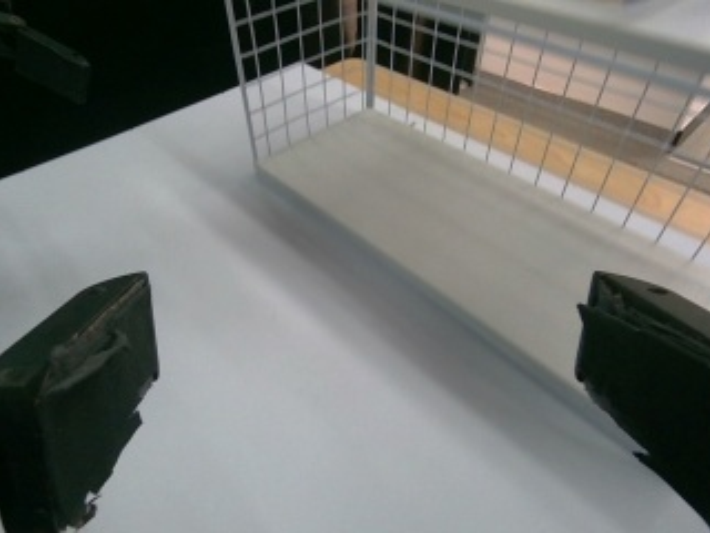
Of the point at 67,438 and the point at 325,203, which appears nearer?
the point at 67,438

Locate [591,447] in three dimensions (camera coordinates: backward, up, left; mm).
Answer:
(-279, -102, -133)

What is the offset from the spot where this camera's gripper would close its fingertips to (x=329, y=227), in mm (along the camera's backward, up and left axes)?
(-299, 40, 24)

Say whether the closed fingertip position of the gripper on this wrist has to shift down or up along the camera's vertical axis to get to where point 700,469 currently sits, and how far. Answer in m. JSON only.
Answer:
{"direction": "down", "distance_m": 0.022}

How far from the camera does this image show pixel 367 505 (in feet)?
0.846

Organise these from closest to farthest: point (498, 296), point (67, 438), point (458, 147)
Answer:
point (67, 438) < point (498, 296) < point (458, 147)

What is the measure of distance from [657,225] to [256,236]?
1.082 ft

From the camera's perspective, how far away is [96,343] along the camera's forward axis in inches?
2.72

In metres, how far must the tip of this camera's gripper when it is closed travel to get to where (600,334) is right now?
0.049

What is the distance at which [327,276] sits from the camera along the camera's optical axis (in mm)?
373

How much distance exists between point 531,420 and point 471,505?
64mm

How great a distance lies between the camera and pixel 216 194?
0.447 metres

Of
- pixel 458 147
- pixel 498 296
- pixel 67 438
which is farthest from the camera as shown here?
pixel 458 147

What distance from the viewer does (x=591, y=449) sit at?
27.8 cm

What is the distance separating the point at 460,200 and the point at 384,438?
218 millimetres

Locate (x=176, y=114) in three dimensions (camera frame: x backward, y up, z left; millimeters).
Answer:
(-553, 179, 210)

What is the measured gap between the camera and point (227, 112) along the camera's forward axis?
555mm

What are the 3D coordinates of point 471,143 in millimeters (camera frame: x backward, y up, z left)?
(-495, 125, -117)

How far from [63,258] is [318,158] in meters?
0.243

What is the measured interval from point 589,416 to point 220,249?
0.288 m

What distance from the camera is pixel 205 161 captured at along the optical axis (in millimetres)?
487

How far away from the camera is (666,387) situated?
75mm

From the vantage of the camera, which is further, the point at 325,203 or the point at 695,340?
the point at 325,203

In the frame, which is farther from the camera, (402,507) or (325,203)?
(325,203)

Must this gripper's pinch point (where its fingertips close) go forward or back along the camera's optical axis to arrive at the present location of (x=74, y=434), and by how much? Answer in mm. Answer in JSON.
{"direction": "back", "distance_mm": 51}

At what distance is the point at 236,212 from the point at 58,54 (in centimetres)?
20.0

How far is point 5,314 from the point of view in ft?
1.138
